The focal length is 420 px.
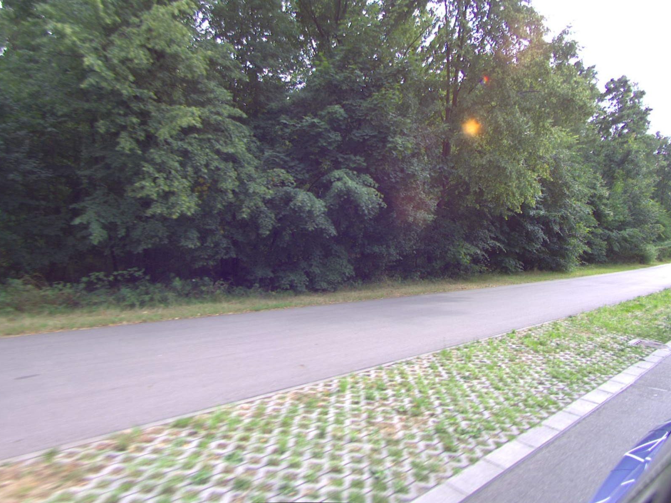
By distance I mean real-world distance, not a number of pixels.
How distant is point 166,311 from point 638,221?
43.9 meters

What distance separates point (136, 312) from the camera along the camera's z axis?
24.2 feet

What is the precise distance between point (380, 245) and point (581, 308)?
549 cm

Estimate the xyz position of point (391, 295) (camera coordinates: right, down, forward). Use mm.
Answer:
(1499, 1127, 11330)

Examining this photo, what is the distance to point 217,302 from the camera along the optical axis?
875 centimetres

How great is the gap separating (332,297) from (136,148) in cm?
554

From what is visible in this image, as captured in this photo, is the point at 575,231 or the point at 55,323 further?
the point at 575,231

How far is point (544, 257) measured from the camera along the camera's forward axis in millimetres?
24844

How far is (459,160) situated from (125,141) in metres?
12.1

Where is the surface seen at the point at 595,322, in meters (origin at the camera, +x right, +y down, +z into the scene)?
(5.02, 1.32, 8.51)

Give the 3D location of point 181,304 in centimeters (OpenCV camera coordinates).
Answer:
(-325, 108, 857)

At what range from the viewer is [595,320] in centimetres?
880

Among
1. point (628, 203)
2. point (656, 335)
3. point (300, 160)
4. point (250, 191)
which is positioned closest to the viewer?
point (656, 335)

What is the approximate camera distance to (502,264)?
20955 millimetres

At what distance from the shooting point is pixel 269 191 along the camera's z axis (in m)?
10.8

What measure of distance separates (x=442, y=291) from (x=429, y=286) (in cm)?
104

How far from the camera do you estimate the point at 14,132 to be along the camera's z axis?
404 inches

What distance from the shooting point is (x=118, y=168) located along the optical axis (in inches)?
363

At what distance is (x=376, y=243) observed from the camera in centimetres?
1313

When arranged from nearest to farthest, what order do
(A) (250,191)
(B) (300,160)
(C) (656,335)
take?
(C) (656,335) < (A) (250,191) < (B) (300,160)

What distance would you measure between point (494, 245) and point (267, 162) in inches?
510

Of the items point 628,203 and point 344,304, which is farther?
point 628,203

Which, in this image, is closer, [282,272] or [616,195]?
[282,272]
